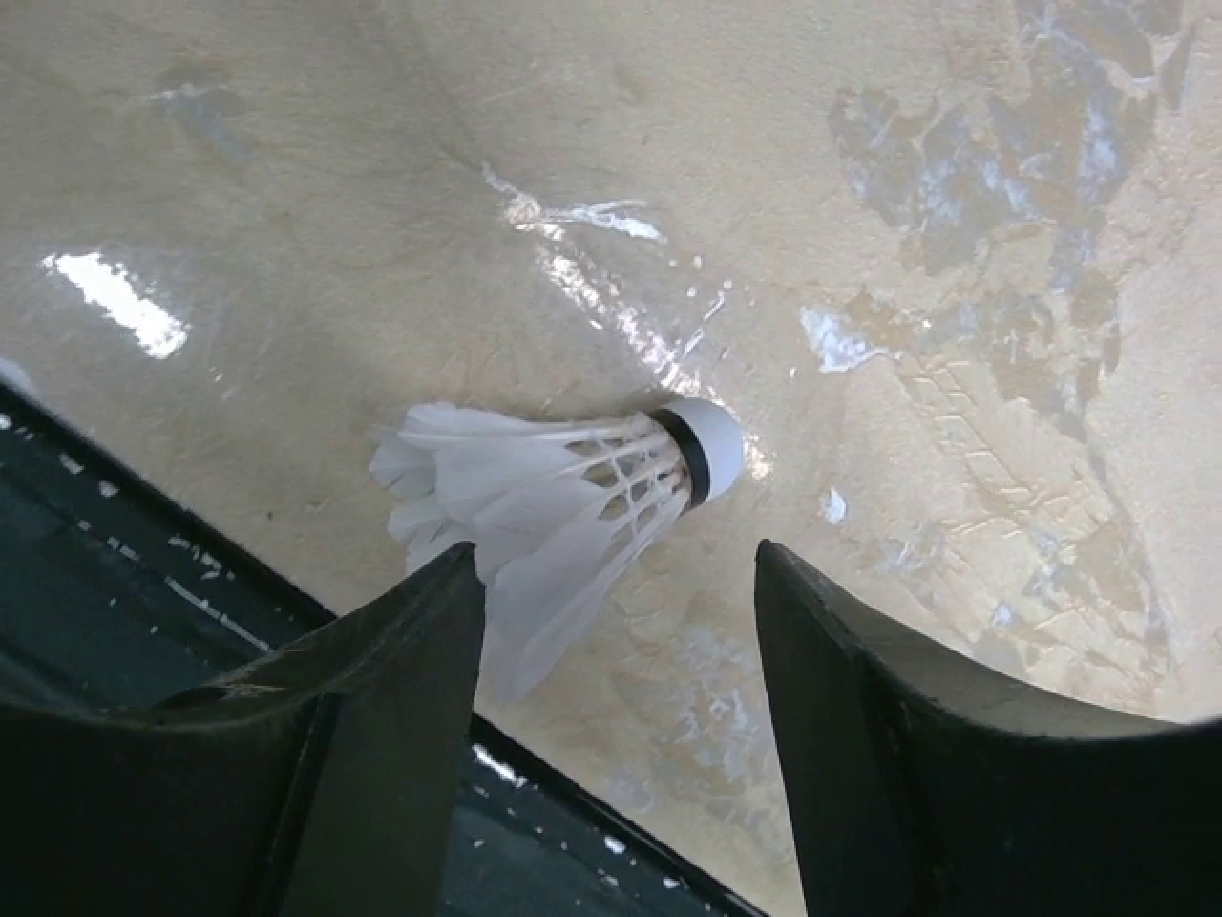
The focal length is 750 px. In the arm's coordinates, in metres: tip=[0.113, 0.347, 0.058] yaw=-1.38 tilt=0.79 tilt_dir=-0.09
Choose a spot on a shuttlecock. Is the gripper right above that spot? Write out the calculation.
Shuttlecock: at (552, 499)
Spot straight below the gripper: (611, 553)
Error right in the picture ≈ -0.013 m
Error up in the picture ≈ 0.013 m
Picture right, in the arm's axes = (cos(yaw), sin(yaw)) = (cos(-1.38), sin(-1.38)) = (0.190, -0.982)
Picture up, in the arm's axes = (-sin(yaw), cos(yaw)) = (0.982, 0.190)
Move = error right · picture right + error up · picture up = -0.013 · (0.190, -0.982) + 0.013 · (0.982, 0.190) = (0.010, 0.015) m
Goal = tip + move = (0.113, 0.347) + (0.010, 0.015) = (0.123, 0.362) m
Distance to move = √(0.010² + 0.015²) = 0.018 m
Lined up (within 0.02 m)? 0.018 < 0.02, so yes
